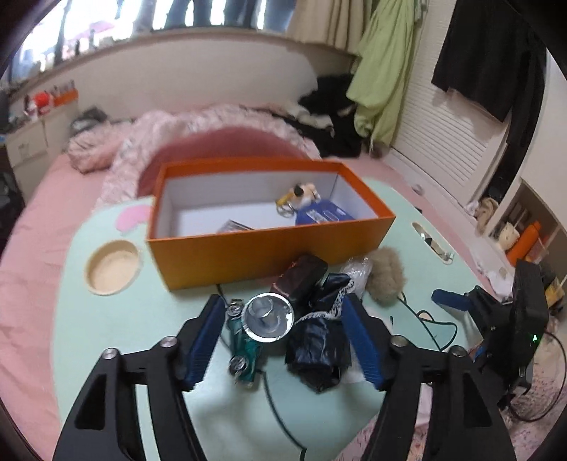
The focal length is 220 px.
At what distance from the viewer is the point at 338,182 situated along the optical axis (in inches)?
12.14

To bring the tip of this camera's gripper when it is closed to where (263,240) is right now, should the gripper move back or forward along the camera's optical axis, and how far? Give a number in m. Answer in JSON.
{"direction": "forward", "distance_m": 0.042}

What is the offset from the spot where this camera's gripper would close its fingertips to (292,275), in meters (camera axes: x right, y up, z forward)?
(0.007, 0.008, 0.045)

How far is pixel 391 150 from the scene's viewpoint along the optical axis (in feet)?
3.68

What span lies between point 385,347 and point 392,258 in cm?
15.8

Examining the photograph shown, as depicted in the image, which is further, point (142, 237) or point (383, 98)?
point (383, 98)

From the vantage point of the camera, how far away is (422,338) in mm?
192

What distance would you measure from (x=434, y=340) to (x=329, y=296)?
16.3cm

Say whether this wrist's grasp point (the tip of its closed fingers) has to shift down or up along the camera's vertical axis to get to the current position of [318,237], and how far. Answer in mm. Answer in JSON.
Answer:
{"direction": "up", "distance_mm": 39}

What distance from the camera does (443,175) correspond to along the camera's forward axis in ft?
2.79

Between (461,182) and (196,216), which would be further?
(461,182)

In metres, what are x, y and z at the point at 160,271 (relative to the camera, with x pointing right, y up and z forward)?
(-0.104, -0.024, 0.163)

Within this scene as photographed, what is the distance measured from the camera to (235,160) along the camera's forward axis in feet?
0.82

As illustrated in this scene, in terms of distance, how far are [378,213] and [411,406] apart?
22.6 cm

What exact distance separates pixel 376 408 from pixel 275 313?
0.418 feet

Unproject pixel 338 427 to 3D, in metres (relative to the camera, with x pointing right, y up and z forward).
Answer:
(0.044, -0.148, 0.125)

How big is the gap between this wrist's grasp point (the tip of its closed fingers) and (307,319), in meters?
0.03

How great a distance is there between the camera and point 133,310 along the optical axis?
171 mm

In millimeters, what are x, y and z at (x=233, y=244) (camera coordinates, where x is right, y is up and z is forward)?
(-39, -2, 167)

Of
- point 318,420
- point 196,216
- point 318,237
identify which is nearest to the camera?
point 318,420

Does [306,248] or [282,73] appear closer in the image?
[306,248]

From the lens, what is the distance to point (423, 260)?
287 mm

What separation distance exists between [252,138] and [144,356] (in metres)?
0.39

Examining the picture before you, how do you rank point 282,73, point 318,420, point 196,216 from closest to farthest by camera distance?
point 318,420
point 196,216
point 282,73

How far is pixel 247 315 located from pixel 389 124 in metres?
1.29

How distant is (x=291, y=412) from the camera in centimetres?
13.4

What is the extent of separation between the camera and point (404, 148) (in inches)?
40.93
